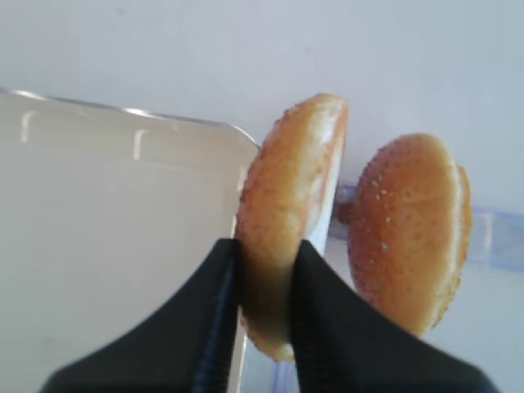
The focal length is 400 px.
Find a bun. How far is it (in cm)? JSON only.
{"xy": [293, 171], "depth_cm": 11.0}
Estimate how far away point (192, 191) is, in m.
0.253
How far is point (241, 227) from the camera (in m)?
0.117
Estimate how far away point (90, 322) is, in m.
0.263
